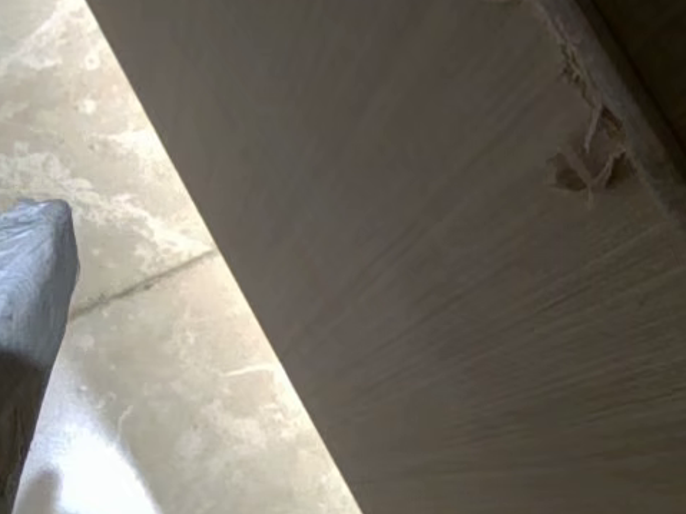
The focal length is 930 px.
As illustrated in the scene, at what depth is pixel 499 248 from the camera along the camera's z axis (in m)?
0.18

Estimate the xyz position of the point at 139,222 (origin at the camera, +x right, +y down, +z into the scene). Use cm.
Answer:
(-12.4, -2.1, 56.7)

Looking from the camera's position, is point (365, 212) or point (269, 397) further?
point (269, 397)

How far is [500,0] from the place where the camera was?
0.15 m

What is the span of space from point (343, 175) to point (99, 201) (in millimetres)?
362

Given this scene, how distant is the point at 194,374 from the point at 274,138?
309mm

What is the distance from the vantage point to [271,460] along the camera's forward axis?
0.55 m

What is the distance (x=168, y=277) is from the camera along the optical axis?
1.844 feet

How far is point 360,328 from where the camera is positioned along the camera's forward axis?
0.888ft

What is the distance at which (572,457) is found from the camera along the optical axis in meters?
0.20

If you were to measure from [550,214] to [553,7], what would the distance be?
0.123 feet

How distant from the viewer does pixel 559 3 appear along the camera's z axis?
5.58 inches

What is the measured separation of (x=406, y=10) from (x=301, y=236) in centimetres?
11.7

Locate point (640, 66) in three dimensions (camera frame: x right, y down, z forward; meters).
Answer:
(0.047, -0.030, 0.145)

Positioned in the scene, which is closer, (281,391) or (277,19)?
(277,19)

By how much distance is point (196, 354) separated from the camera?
553 mm

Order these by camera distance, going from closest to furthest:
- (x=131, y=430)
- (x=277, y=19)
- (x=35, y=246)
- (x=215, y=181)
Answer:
(x=35, y=246) < (x=277, y=19) < (x=215, y=181) < (x=131, y=430)

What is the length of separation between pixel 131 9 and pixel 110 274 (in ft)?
0.82

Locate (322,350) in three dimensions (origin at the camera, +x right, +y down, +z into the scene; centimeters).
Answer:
(-0.7, 3.1, 31.0)

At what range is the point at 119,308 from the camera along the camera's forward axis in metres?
0.55

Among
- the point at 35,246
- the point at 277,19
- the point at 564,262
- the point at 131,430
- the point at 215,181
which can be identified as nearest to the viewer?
the point at 35,246

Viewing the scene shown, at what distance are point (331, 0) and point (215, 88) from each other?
101 millimetres

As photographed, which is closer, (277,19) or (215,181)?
(277,19)
